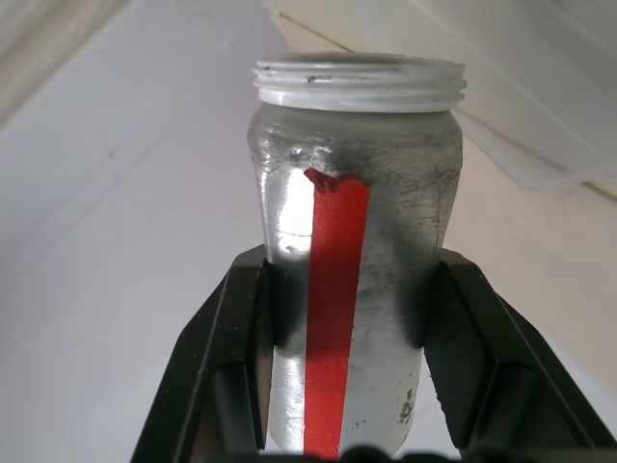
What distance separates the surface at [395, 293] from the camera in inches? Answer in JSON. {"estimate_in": 3.0}
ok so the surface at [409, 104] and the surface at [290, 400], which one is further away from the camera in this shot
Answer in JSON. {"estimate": "surface at [290, 400]"}
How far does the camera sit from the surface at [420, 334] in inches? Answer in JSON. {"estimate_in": 3.5}
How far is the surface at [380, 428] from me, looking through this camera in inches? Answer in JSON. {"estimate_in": 3.9}
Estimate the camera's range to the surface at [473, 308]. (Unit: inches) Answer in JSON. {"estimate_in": 2.8}
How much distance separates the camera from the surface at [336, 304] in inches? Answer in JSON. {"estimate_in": 3.0}
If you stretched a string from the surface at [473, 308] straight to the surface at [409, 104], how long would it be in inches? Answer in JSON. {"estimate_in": 1.5}
